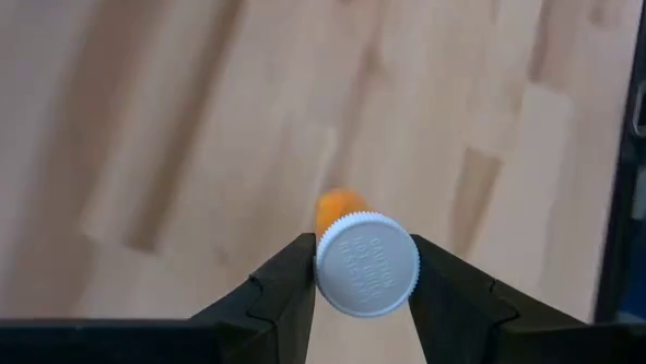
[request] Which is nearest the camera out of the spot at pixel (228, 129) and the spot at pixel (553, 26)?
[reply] spot at pixel (228, 129)
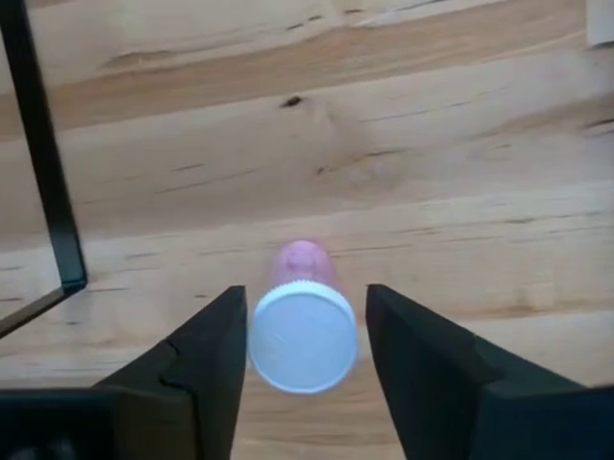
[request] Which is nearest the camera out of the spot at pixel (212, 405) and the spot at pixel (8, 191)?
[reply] spot at pixel (212, 405)
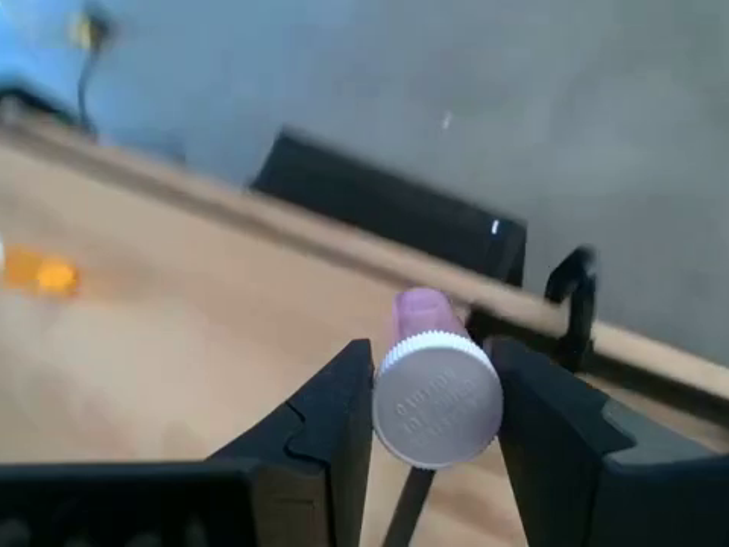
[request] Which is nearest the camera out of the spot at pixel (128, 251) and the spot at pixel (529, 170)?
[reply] spot at pixel (128, 251)
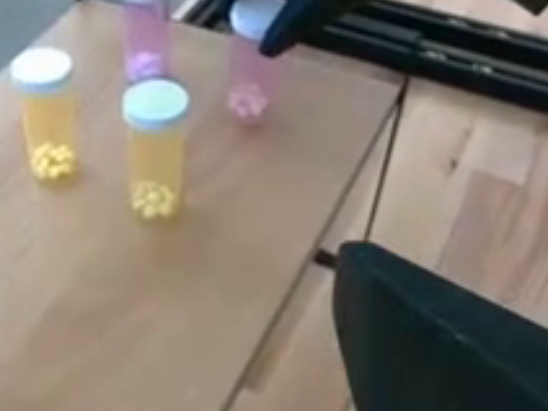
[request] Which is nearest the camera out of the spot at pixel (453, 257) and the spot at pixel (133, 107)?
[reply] spot at pixel (133, 107)
